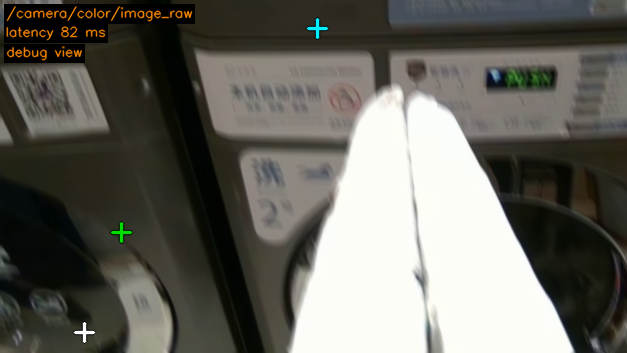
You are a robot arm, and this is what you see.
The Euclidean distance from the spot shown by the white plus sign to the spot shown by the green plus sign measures 26.7cm.
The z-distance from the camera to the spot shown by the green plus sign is 79.0cm.
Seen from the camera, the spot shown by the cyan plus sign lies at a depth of 55.2cm.
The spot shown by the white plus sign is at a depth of 95.7cm.
